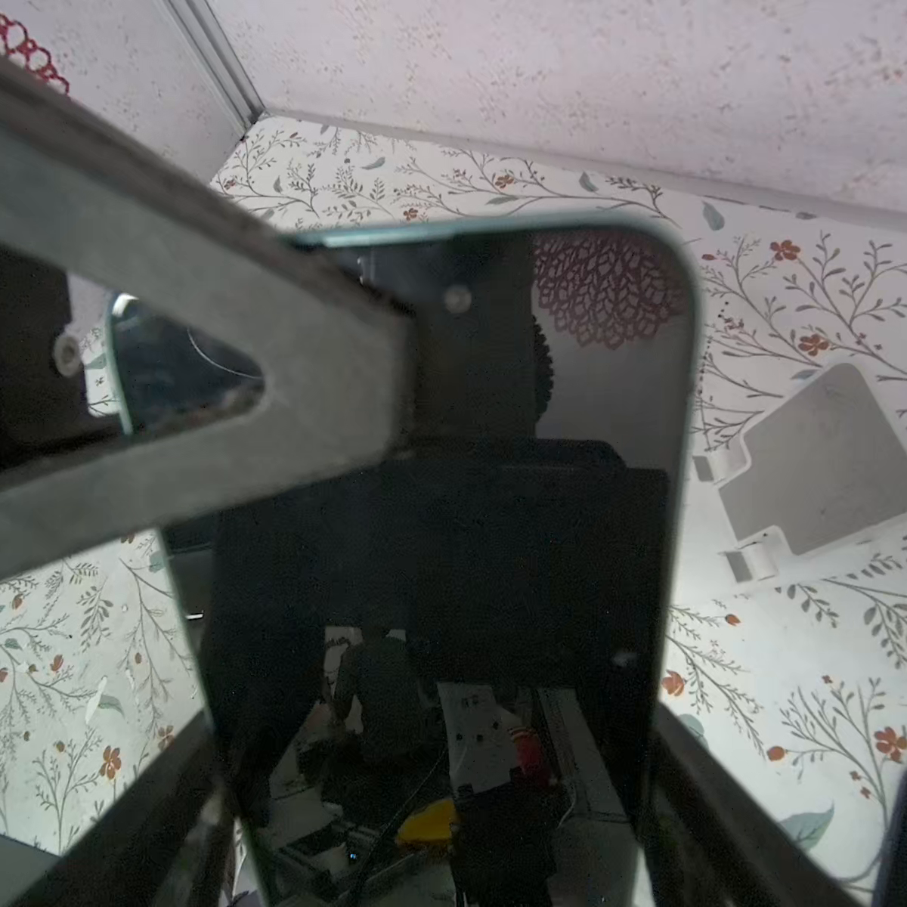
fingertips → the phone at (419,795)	1.0cm
